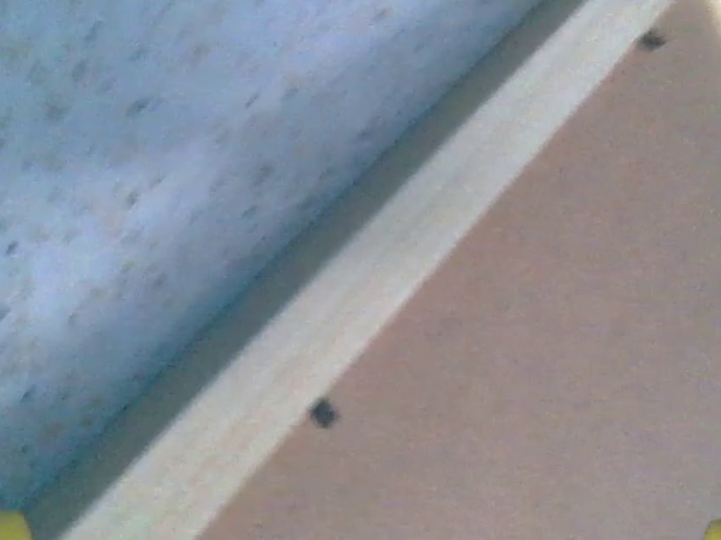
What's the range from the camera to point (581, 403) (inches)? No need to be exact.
8
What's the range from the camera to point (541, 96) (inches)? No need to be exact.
7
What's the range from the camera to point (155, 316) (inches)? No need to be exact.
5
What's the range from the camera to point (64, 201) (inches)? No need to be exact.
5
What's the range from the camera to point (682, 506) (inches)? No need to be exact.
9
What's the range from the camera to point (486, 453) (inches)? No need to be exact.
7
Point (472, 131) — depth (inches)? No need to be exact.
6
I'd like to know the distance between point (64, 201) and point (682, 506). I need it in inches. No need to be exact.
8
